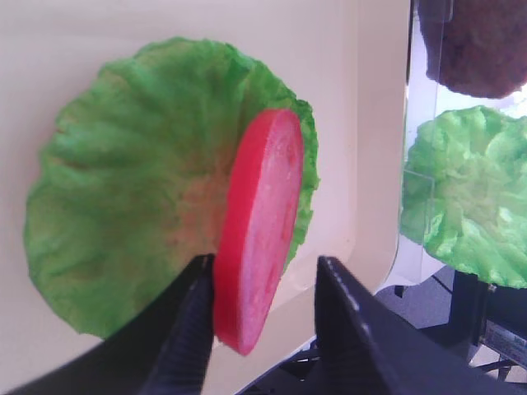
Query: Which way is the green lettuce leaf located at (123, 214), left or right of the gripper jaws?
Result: Going by the photo, left.
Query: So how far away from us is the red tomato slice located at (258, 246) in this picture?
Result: About 108 mm from the camera.
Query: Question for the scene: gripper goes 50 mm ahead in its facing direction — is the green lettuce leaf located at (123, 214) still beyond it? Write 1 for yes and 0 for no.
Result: 0
